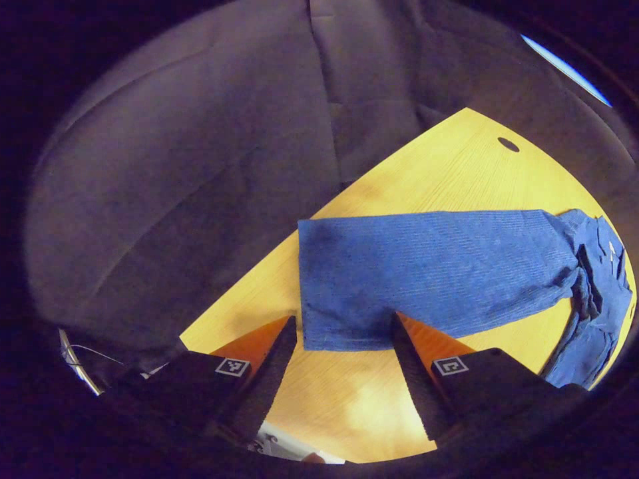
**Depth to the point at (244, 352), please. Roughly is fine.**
About 4 in

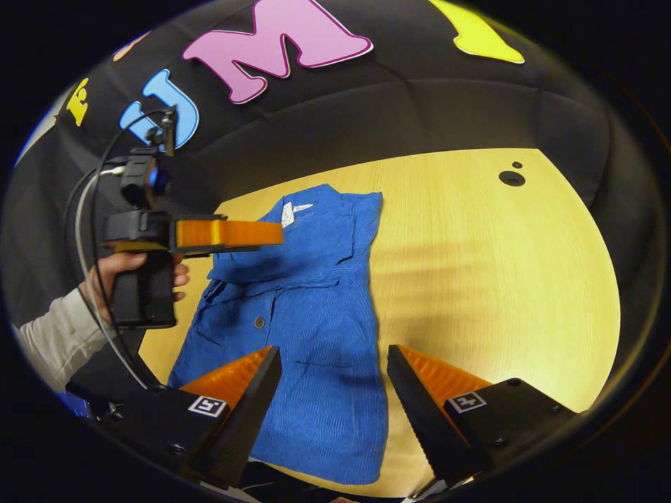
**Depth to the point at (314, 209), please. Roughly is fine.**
About 20 in

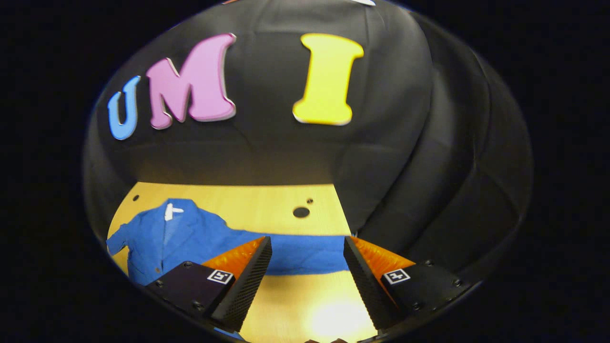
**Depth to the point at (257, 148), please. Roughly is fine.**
About 18 in

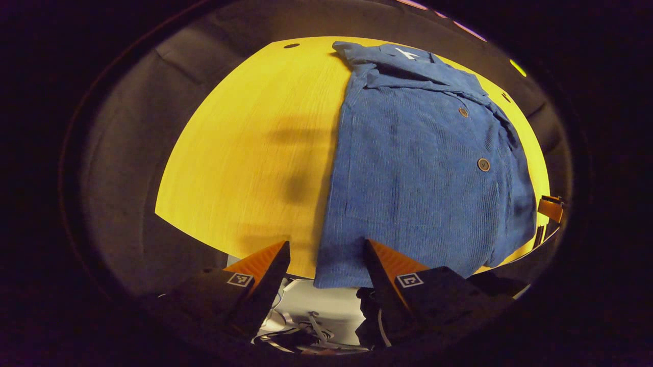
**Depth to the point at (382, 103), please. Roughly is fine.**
About 8 in

